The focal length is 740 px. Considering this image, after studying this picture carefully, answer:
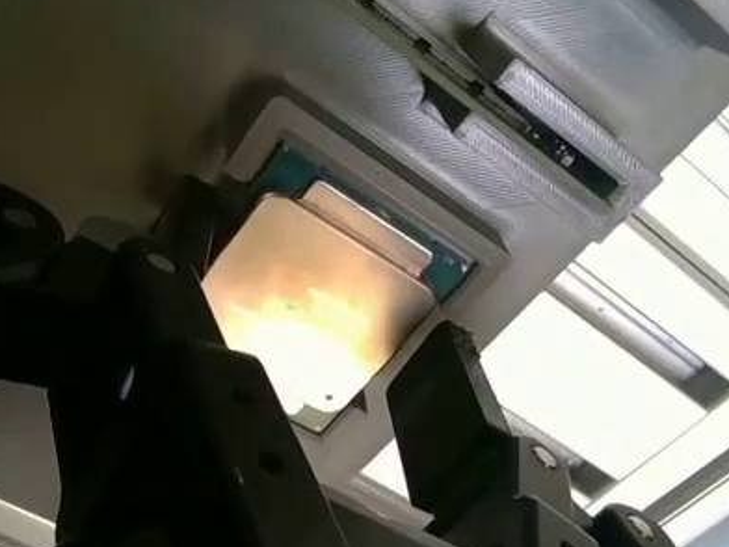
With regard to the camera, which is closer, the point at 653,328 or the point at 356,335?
the point at 356,335

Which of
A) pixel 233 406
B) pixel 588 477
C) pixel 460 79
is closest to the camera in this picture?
pixel 233 406

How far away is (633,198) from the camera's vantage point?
137 mm

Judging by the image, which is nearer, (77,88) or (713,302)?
(77,88)

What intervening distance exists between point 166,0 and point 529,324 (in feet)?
0.355

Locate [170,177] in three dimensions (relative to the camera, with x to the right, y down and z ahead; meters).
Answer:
(-0.039, -0.019, 0.146)

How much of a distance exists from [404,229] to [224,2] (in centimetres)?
5.4

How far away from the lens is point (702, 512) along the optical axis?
21.6cm

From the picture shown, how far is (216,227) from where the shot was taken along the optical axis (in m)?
0.142

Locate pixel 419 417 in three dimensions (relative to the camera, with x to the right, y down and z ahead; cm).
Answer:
(1.0, 2.7, 13.7)

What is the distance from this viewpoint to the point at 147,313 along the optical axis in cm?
9.6

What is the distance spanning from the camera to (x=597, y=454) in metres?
0.203

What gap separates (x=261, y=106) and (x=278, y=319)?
4.2 cm

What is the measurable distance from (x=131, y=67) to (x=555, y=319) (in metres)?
0.111

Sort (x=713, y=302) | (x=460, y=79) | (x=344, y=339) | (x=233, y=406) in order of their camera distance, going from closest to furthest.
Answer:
(x=233, y=406) < (x=460, y=79) < (x=344, y=339) < (x=713, y=302)

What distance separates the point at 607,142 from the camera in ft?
0.445

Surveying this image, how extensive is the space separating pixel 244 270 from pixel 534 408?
0.091 m

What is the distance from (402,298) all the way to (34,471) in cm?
10.9

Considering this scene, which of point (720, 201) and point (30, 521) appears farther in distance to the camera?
point (30, 521)

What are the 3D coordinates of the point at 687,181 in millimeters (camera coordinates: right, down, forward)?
(69, -19, 166)

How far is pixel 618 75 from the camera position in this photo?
14.5 cm

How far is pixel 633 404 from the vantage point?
19.6cm

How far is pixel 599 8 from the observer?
0.139m
